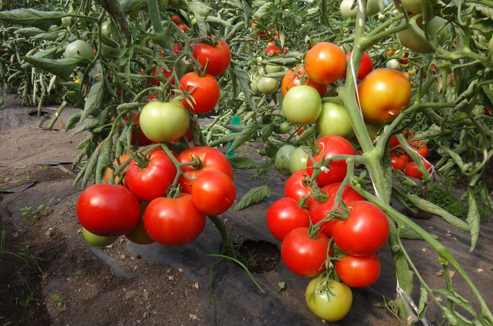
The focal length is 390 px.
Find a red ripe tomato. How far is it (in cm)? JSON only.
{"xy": [108, 210], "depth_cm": 48.8}
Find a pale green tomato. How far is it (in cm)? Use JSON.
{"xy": [164, 121], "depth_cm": 51.0}
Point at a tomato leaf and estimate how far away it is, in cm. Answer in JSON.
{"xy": [56, 64], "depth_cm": 50.2}
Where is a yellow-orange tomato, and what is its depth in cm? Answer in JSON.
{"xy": [383, 95], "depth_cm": 52.9}
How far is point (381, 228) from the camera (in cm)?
44.1
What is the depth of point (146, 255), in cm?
73.3
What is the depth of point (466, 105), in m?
0.494
